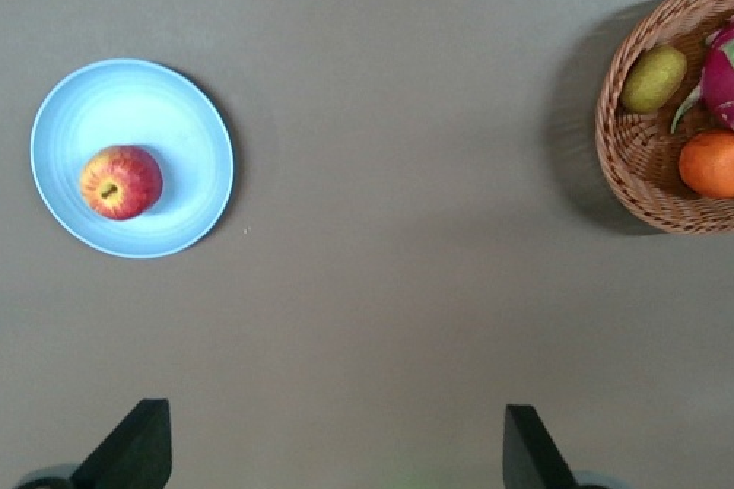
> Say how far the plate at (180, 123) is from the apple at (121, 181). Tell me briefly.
The distance is about 8.9 centimeters.
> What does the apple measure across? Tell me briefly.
About 7.2 centimeters.
